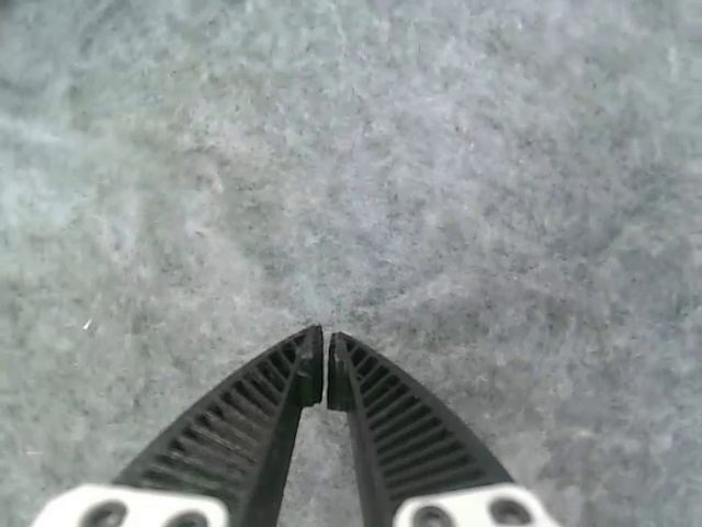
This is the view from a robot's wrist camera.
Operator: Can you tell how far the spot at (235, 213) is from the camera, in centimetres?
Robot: 15.2
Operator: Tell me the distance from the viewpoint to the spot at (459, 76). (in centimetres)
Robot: 15.6
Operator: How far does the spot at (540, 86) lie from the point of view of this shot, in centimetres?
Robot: 15.5
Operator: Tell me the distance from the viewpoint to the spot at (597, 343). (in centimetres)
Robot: 14.7
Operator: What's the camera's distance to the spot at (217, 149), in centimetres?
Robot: 15.4
